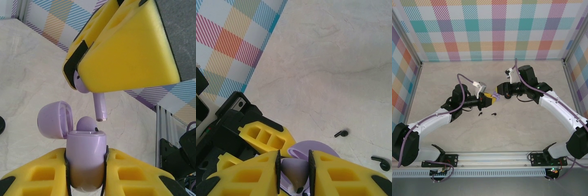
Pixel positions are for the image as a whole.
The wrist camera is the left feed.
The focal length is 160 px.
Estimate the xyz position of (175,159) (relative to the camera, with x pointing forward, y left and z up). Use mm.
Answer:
(429, -201, -159)

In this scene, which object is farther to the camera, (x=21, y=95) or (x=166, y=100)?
(x=166, y=100)

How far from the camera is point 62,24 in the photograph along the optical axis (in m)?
0.69

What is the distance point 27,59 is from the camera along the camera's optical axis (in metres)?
0.49

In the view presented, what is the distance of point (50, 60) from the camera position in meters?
0.56

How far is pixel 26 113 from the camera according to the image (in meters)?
0.35

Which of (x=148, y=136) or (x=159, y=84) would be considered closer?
(x=159, y=84)

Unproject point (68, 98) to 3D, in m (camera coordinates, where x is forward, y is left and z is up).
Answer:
(0.460, 0.087, -0.001)

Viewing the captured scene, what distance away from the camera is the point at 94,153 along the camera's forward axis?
7.2 centimetres

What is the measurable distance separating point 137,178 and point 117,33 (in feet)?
0.20

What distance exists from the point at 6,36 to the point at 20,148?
1.384 feet

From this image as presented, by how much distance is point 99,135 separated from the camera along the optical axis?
0.07 meters

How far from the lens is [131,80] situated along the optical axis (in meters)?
0.07

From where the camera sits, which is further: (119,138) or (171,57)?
(119,138)

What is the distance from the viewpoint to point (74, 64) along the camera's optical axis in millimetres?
89

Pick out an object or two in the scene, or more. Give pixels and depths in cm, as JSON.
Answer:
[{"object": "lid", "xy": [54, 119], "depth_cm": 7.9}, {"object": "lilac charging case", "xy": [84, 157], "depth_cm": 7.2}]

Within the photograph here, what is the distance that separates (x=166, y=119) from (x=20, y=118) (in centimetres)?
55.7
